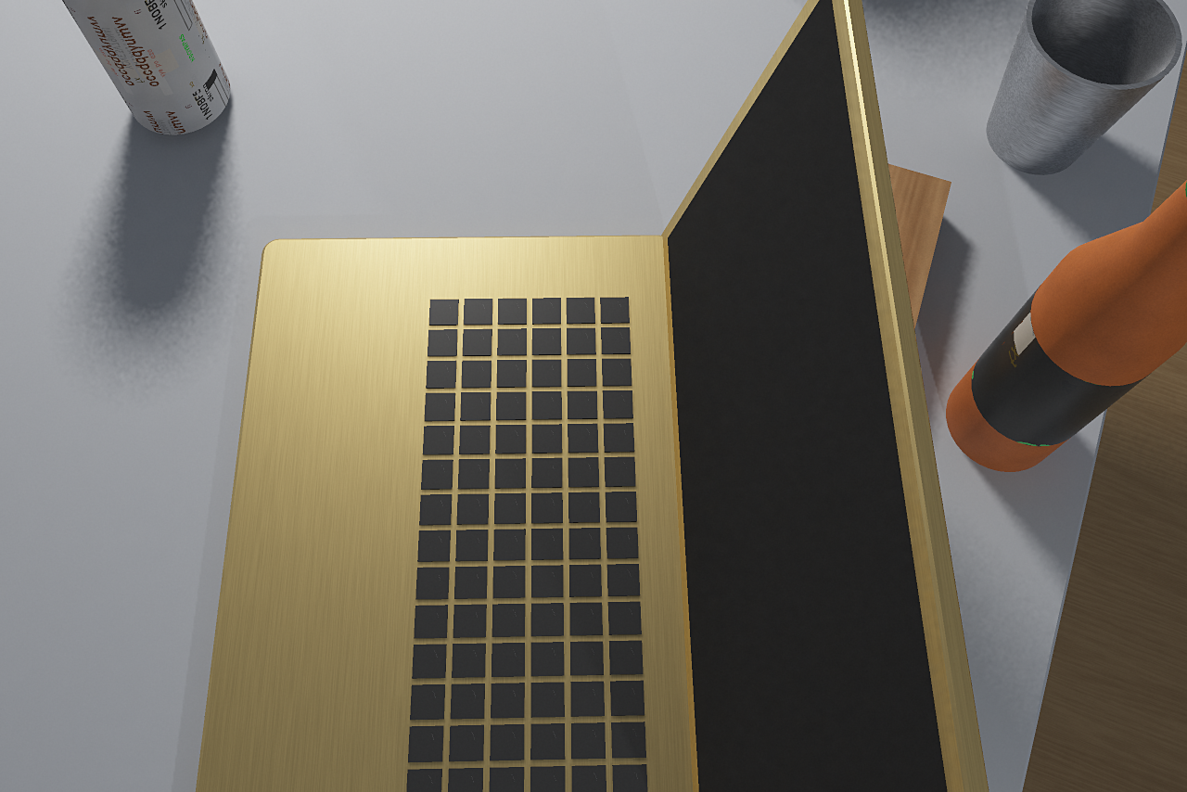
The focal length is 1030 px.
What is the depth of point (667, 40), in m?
0.664
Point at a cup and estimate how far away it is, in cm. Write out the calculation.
Location: (1066, 105)
Endpoints: (1010, 57), (1137, 101)
Span in pixels = √((1137 − 1010)² + (101 − 57)²) = 134 px
Actual span ≈ 7.0 cm
Depth = focal length × actual span / span in pixels = 1030 × 7.0 / 134 = 53.8 cm
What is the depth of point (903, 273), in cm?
35.0
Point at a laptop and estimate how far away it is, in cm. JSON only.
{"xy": [605, 493], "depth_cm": 53.0}
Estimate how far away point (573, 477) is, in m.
0.533
